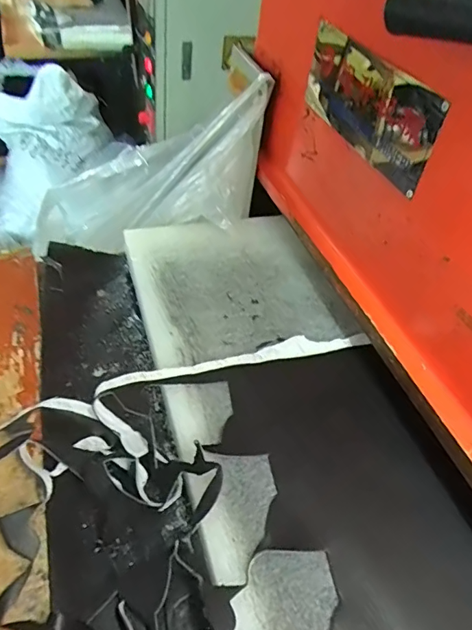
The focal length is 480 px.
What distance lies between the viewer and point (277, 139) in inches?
31.28

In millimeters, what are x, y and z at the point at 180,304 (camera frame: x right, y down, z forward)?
(-75, -14, 643)

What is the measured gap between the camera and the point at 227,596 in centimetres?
40.7

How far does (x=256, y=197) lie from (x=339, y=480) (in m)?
0.521

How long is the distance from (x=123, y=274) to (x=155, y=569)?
1.390ft

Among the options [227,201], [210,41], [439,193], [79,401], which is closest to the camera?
[439,193]

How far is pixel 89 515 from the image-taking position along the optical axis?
463mm

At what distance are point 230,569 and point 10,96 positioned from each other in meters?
1.173

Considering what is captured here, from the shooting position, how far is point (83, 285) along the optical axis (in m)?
0.686

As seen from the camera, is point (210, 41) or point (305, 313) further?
point (210, 41)

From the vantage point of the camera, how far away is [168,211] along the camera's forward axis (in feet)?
2.696

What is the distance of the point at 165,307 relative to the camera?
63.4 centimetres

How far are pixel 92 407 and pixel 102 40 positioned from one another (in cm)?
94.7

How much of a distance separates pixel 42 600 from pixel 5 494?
0.367ft

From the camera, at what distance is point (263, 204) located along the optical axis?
86.7 cm

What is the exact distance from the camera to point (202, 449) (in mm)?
479

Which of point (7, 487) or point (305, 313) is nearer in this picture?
point (7, 487)

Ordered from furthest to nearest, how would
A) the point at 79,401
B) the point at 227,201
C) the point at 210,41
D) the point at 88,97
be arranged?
1. the point at 88,97
2. the point at 210,41
3. the point at 227,201
4. the point at 79,401

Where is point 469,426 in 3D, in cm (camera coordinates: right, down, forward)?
(23.0, 11.0, 46.9)

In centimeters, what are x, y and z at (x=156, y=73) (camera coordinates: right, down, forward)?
(-18.4, -56.2, 110.9)

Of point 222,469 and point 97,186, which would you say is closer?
point 222,469

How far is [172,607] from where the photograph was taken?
424 mm

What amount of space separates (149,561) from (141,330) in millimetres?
300
